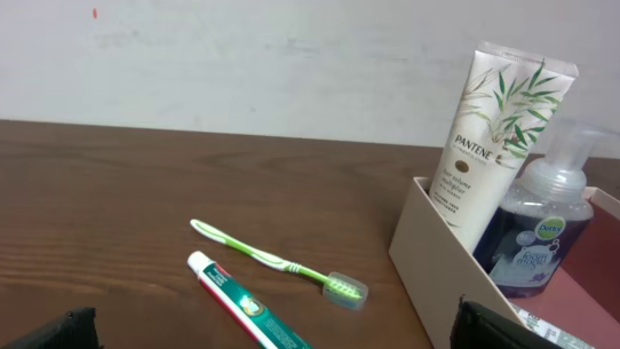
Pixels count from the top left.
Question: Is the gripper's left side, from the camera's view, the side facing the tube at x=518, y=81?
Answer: no

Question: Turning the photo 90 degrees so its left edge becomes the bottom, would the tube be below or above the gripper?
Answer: above

